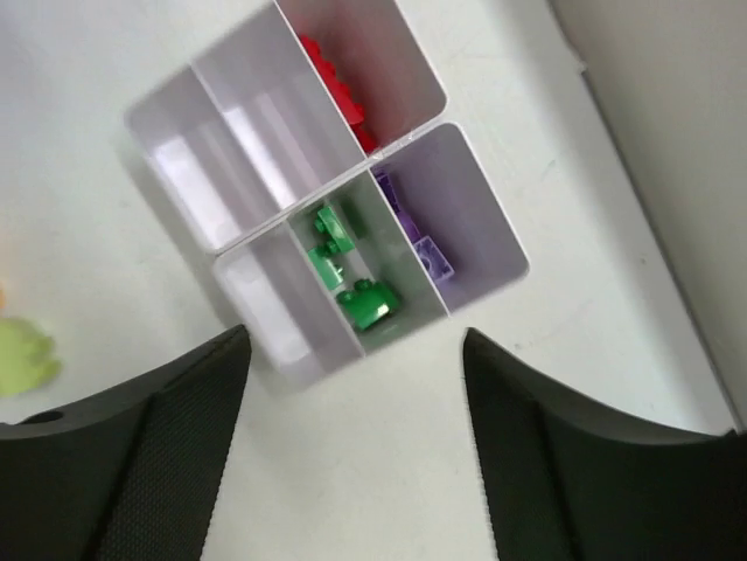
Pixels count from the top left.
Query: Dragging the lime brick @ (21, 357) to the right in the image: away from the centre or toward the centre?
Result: Toward the centre
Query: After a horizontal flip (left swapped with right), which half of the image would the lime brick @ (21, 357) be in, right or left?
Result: Right
